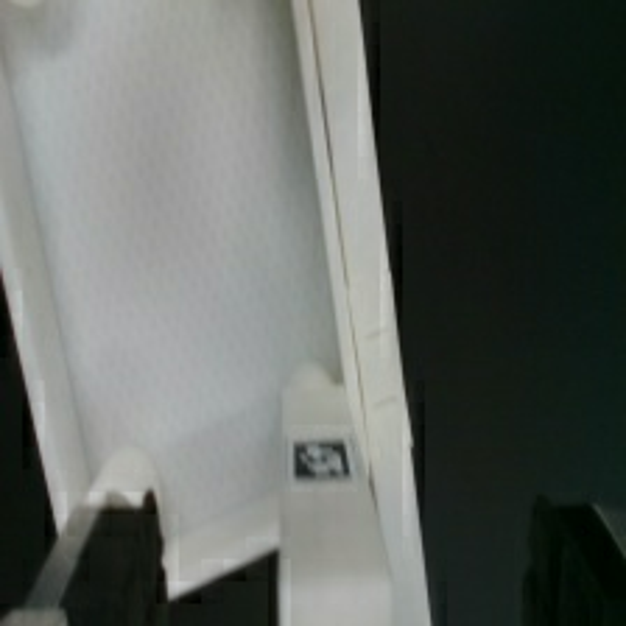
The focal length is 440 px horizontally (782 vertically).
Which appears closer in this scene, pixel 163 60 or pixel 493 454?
pixel 163 60

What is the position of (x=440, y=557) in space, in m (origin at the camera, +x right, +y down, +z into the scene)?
(0.073, 0.083, 0.263)

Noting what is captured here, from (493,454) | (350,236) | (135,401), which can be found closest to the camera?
(350,236)

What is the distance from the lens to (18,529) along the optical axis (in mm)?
243

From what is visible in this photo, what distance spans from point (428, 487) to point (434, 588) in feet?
0.119

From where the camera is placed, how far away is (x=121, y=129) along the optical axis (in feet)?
0.731

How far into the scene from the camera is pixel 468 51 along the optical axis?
23.5 centimetres

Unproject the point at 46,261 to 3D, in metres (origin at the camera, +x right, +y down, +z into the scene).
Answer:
(-0.139, -0.013, 0.226)

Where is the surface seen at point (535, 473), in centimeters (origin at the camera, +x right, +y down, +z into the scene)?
(12.9, 5.5, 26.2)

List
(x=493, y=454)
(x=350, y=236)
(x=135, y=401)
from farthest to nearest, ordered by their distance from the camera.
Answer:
1. (x=493, y=454)
2. (x=135, y=401)
3. (x=350, y=236)

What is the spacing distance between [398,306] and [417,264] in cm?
1.7

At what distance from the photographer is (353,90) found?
20.5 centimetres

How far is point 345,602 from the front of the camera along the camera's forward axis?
0.122 meters

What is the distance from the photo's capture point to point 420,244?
9.57 inches

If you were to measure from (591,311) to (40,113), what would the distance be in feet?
0.989

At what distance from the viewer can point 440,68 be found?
235mm

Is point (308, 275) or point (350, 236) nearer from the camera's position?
point (350, 236)

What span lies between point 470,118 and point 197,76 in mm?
144

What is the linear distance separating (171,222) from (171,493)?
8.4 centimetres

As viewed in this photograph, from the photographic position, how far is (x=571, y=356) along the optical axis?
256mm

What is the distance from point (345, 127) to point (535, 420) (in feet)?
0.496

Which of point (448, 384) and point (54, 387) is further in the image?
point (448, 384)

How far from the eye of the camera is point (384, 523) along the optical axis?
0.742 ft
